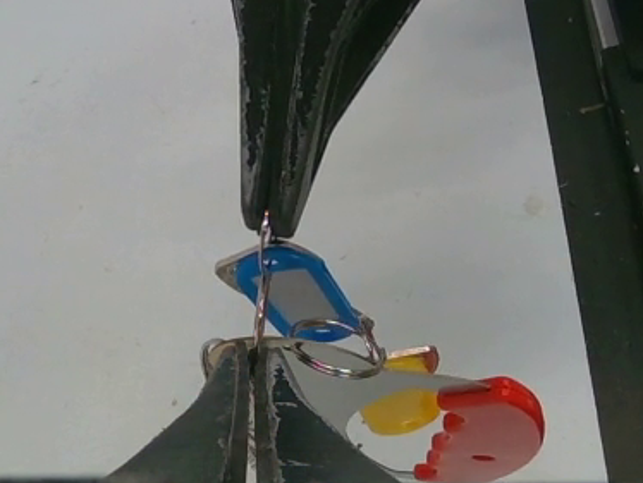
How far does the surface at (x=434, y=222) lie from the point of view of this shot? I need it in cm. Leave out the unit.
44.5
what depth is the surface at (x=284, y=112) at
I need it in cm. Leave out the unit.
14.2
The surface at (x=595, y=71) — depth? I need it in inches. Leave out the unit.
18.8
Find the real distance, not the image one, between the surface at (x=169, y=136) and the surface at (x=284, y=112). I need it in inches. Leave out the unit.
17.5
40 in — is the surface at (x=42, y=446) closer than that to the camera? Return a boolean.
True
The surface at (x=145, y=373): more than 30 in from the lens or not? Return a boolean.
False
